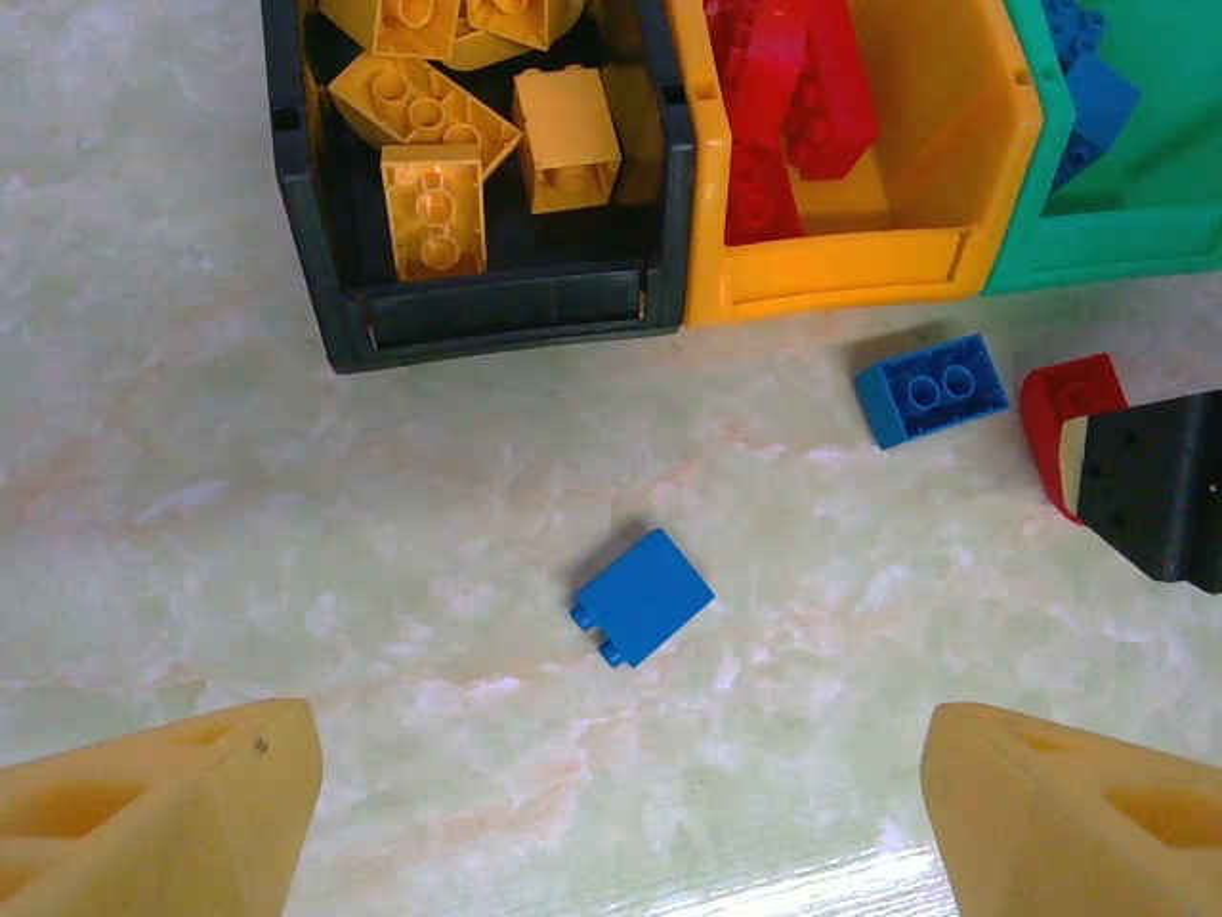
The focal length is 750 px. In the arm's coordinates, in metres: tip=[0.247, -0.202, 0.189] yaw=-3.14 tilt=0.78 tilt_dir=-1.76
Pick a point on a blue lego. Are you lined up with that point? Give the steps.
Blue lego: at (652, 591)
Where the gripper would land if lowered straight down: (527, 663)
Gap right in the image ≈ 0.040 m
Gap up in the image ≈ 0.025 m
Image right, in the arm's axes = (cos(yaw), sin(yaw)) = (cos(-3.14), sin(-3.14)) = (-1.000, -0.002)
Image up, in the arm's axes = (-sin(yaw), cos(yaw)) = (0.002, -1.000)
Move = gap right * image right + gap up * image up = 0.040 * (-1.000, -0.002) + 0.025 * (0.002, -1.000) = (-0.040, -0.025) m
Target = tip + move = (0.247, -0.202) + (-0.040, -0.025) = (0.207, -0.227) m
Distance to move = sqrt((-0.040)^2 + (-0.025)^2) = 0.047 m
Lined up (within 0.02 m)? 0.047 >= 0.02, so no
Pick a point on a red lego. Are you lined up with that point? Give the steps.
Red lego: at (1072, 390)
Where the gripper would land if lowered straight down: (527, 663)
Gap right in the image ≈ 0.209 m
Gap up in the image ≈ 0.108 m
Image right, in the arm's axes = (cos(yaw), sin(yaw)) = (cos(-3.14), sin(-3.14)) = (-1.000, -0.002)
Image up, in the arm's axes = (-sin(yaw), cos(yaw)) = (0.002, -1.000)
Move = gap right * image right + gap up * image up = 0.209 * (-1.000, -0.002) + 0.108 * (0.002, -1.000) = (-0.209, -0.108) m
Target = tip + move = (0.247, -0.202) + (-0.209, -0.108) = (0.038, -0.310) m
Distance to move = sqrt((-0.209)^2 + (-0.108)^2) = 0.235 m
Lined up (within 0.02 m)? 0.235 >= 0.02, so no
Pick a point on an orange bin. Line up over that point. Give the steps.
Orange bin: at (888, 211)
Where the gripper would land if lowered straight down: (527, 663)
Gap right in the image ≈ 0.145 m
Gap up in the image ≈ 0.189 m
Image right, in the arm's axes = (cos(yaw), sin(yaw)) = (cos(-3.14), sin(-3.14)) = (-1.000, -0.002)
Image up, in the arm's axes = (-sin(yaw), cos(yaw)) = (0.002, -1.000)
Move = gap right * image right + gap up * image up = 0.145 * (-1.000, -0.002) + 0.189 * (0.002, -1.000) = (-0.145, -0.189) m
Target = tip + move = (0.247, -0.202) + (-0.145, -0.189) = (0.102, -0.391) m
Distance to move = sqrt((-0.145)^2 + (-0.189)^2) = 0.238 m
Lined up before moving (within 0.02 m)? 0.238 >= 0.02, so no
